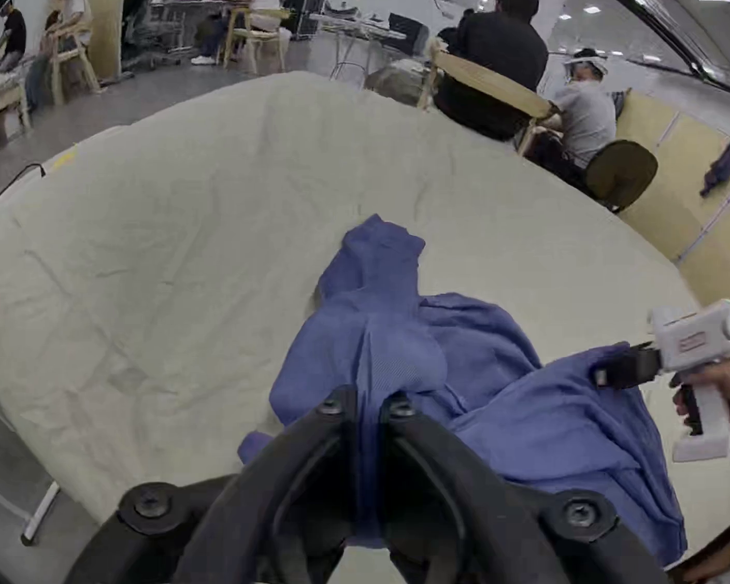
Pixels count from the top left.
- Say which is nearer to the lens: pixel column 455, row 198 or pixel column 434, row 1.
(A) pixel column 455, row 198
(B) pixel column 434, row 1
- A
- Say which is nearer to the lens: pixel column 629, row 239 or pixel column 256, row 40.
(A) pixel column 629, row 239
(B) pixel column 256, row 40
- A
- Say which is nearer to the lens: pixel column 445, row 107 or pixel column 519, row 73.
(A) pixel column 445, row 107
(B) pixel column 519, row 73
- B
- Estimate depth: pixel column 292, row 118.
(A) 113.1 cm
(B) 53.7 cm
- B
